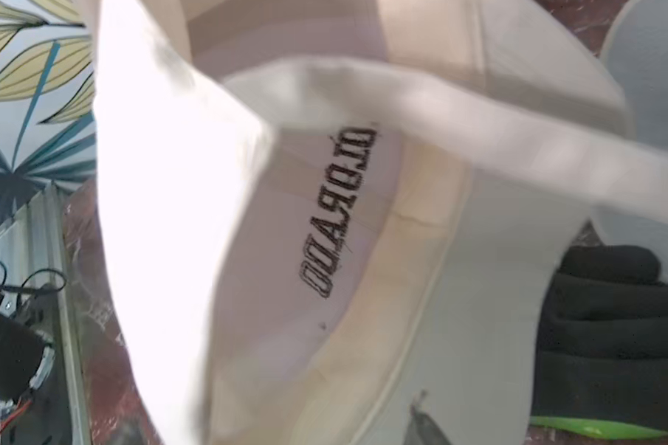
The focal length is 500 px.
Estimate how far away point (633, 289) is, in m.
0.255
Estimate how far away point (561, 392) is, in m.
0.247
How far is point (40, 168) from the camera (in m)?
0.742
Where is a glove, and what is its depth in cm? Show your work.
Pixel: (649, 351)
Edges: (643, 437), (659, 263)
Size in the image = sqrt((659 - 643)**2 + (437 - 263)**2) = 175 px
True size ~ 8.1 cm
Depth = focal length * true size / size in the image = 500 * 8.1 / 175 = 23.1 cm
